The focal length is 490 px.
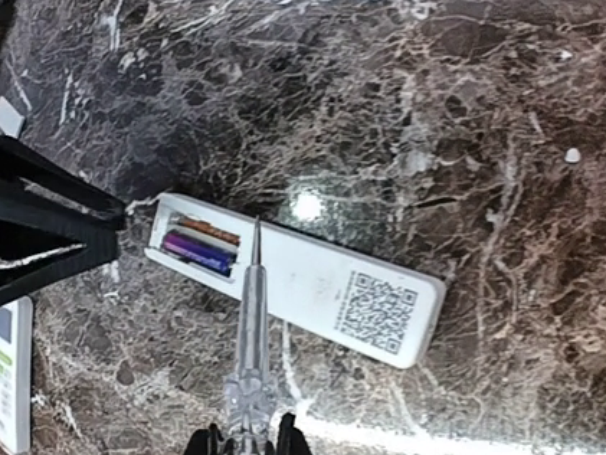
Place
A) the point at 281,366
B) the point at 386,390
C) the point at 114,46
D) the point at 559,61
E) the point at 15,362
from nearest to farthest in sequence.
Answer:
the point at 559,61 < the point at 386,390 < the point at 281,366 < the point at 114,46 < the point at 15,362

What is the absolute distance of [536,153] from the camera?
0.585 ft

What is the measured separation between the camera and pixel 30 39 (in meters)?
0.363

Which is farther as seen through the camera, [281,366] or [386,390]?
[281,366]

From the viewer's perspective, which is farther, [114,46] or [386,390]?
[114,46]

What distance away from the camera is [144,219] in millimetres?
278

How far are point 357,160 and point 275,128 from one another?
47mm

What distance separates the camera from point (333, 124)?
222 mm

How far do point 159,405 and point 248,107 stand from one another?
17.7 centimetres

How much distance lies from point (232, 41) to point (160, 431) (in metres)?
0.228

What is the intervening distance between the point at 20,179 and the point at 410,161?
187mm

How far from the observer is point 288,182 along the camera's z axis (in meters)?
0.232

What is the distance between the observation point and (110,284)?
0.956ft

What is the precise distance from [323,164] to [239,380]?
0.139 meters

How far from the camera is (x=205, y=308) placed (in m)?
0.254

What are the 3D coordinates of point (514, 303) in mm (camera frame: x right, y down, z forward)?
(83, 30, 181)

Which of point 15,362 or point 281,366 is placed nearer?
point 281,366

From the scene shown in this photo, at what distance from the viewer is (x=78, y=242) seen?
0.661 ft

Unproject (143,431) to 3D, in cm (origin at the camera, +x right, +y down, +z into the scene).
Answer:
(-9.5, 12.6, 27.4)

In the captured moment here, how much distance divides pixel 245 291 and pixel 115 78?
23.4 cm

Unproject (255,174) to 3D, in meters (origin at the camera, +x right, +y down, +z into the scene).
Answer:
(-0.023, -0.026, 0.242)

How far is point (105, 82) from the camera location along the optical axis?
303mm

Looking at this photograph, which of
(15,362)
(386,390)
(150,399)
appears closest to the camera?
(386,390)
